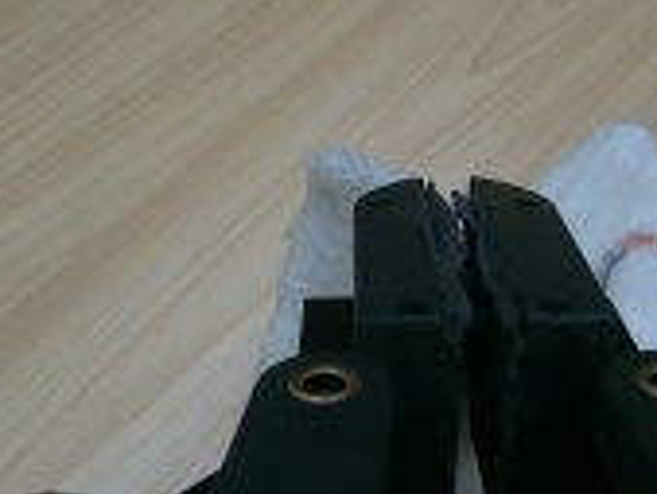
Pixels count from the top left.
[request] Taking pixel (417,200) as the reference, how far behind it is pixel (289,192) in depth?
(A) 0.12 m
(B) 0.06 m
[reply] A
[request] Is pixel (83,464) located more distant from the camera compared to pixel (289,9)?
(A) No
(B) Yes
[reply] A
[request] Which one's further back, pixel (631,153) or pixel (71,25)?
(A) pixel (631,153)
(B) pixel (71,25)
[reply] B
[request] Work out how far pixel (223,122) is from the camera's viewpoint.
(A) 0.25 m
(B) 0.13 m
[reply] A
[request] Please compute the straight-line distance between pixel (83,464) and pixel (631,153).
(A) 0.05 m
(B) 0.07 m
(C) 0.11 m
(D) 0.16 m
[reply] D
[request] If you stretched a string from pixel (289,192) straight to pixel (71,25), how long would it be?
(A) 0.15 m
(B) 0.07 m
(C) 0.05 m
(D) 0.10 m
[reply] D
